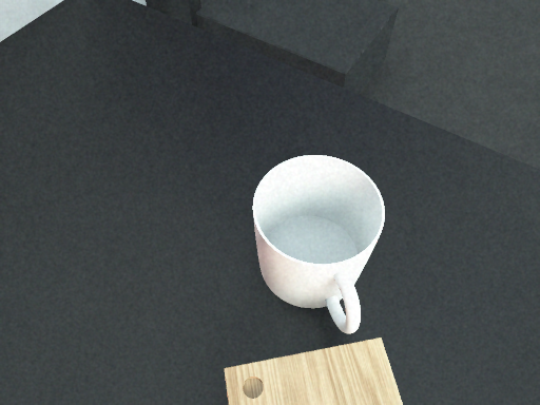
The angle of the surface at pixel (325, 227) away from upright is 90 deg.
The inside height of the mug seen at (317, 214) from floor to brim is 8 cm.
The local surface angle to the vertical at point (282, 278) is 2 deg.
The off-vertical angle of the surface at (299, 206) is 2 deg.
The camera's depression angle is 57 deg.
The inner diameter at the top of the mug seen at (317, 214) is 9 cm.
